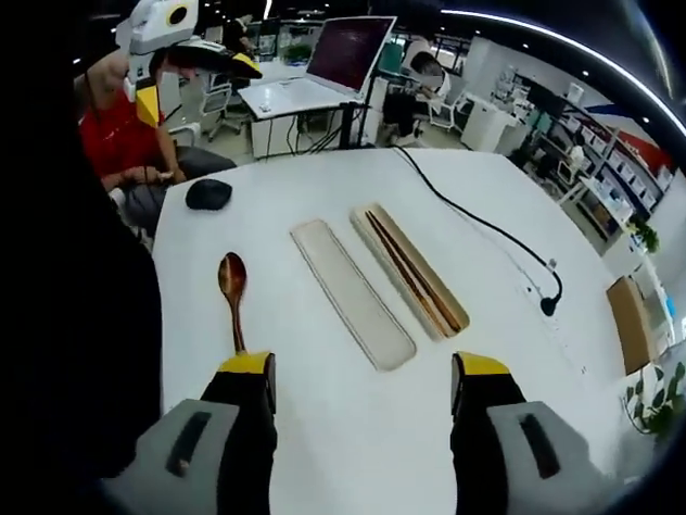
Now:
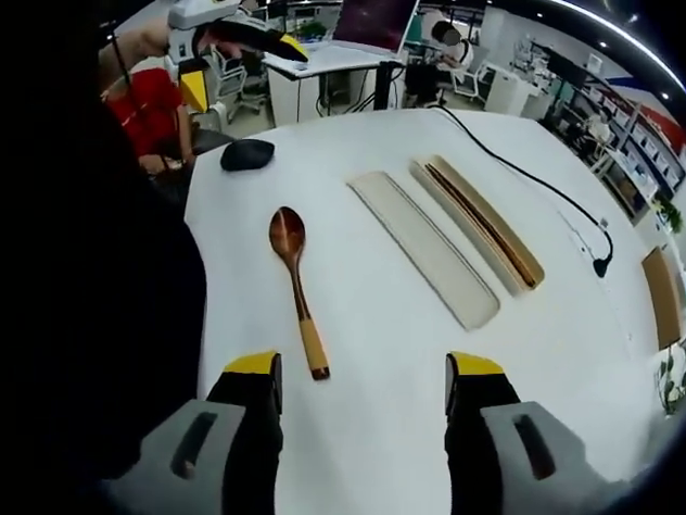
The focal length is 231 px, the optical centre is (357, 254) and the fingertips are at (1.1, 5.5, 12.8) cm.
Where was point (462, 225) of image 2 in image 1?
[390, 273]
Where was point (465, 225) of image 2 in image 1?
[392, 273]
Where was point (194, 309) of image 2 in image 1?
[157, 335]
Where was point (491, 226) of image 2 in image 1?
[419, 273]
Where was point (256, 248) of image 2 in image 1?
[206, 285]
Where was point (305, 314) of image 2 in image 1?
[242, 349]
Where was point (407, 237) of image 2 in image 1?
[334, 286]
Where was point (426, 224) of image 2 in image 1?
[354, 273]
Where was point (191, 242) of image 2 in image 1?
[154, 275]
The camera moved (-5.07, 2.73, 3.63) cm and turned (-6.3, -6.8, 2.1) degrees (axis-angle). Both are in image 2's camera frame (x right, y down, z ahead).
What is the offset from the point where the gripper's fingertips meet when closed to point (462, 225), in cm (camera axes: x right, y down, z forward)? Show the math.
Same point in image 1: (390, 273)
Lens distortion: too large to triangulate
Estimated depth ≈ 26.4 cm
Right of the camera ≈ 13.0 cm
Down from the camera ≈ -3.6 cm
From the fingertips = (right, down, depth) - fingertips = (13.0, -3.6, 26.4) - (1.1, 5.5, 12.8) = (11.9, -9.1, 13.6) cm
Between the fingers? no
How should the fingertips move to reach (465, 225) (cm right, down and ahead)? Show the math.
Same point in image 1: (392, 273)
Lens distortion: too large to triangulate
Estimated depth ≈ 26.2 cm
Right of the camera ≈ 13.3 cm
Down from the camera ≈ -3.6 cm
From the fingertips = (right, down, depth) - fingertips = (13.3, -3.6, 26.2) - (1.1, 5.5, 12.8) = (12.2, -9.1, 13.4) cm
Between the fingers? no
